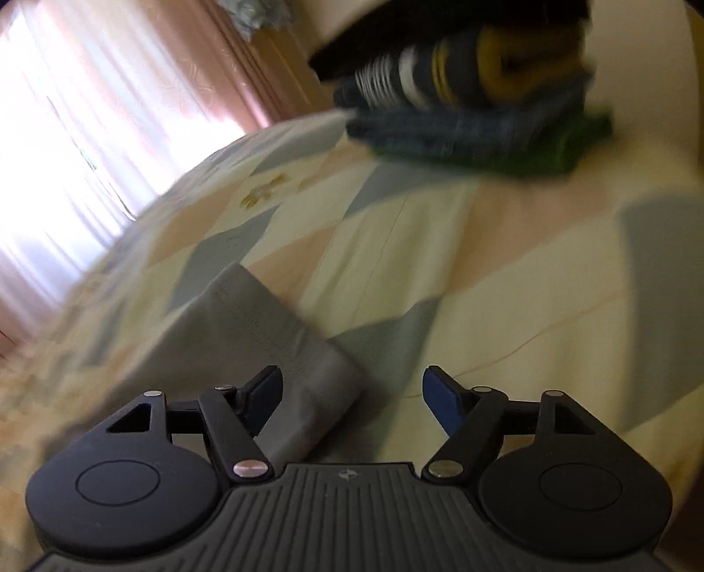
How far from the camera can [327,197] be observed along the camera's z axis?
0.354 meters

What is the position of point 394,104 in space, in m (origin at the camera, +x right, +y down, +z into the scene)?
(0.043, -0.193, 0.281)

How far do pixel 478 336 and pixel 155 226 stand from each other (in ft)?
2.885

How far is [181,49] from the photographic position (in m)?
1.242

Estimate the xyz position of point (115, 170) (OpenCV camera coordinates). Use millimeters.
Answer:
(-1283, -699, 1343)

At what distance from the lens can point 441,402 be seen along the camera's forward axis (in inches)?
4.14

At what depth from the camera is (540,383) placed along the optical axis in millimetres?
126

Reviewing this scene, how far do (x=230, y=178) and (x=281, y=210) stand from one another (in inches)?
8.07

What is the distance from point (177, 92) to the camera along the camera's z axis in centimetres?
136.0

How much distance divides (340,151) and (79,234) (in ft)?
5.682

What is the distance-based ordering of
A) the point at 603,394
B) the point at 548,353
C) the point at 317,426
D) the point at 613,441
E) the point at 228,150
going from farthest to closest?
the point at 228,150 > the point at 317,426 > the point at 548,353 > the point at 603,394 > the point at 613,441

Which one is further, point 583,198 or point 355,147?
point 355,147

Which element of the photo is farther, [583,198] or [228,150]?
[228,150]

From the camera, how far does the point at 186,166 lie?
158.2cm

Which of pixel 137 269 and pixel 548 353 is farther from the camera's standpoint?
pixel 137 269

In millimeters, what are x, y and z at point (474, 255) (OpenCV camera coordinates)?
(83, -29, 209)

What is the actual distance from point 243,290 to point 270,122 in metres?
1.845

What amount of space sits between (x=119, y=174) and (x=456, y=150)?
1.826m

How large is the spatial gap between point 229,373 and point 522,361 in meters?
0.172

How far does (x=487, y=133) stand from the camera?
22.5 centimetres

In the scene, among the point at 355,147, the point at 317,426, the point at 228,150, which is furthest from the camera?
the point at 228,150

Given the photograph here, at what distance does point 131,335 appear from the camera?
388 mm

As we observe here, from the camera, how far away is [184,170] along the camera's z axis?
158.3 centimetres
